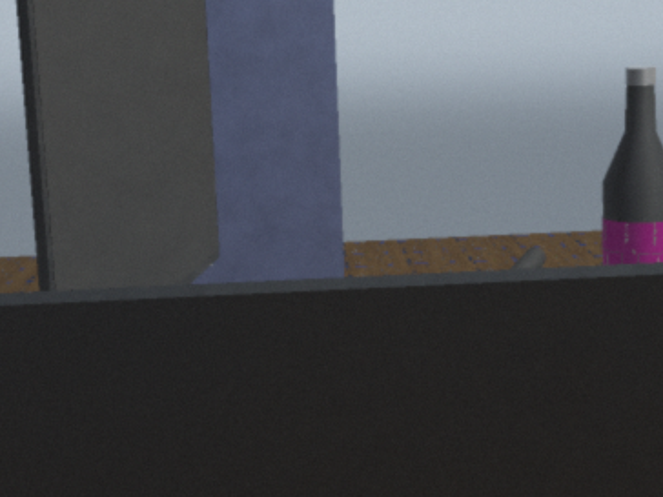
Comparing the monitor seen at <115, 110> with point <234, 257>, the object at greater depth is point <234, 257>.
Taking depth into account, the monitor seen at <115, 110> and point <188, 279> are 27 cm apart.
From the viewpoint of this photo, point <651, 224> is 130 cm away.
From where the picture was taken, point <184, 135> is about 131 cm away.
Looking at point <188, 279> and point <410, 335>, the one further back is point <188, 279>.
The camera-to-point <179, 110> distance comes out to 129 cm.
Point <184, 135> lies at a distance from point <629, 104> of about 44 cm.
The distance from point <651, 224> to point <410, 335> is 89 cm.
